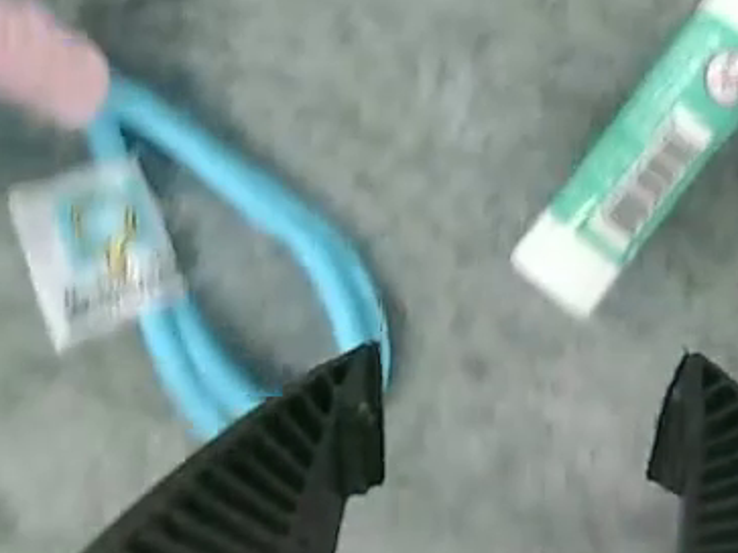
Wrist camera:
### Find the distance between pixel (460, 114) and the camera. I need it in cm. Format: JSON
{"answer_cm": 18.9}

### What's the distance from my viewpoint to the blue strap near (234, 285)? I need it in cm. Format: JSON
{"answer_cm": 19.8}

### Work out whether pixel (728, 464) or the tag near (94, 255) is the more distant one. Format: JSON
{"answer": "tag near (94, 255)"}

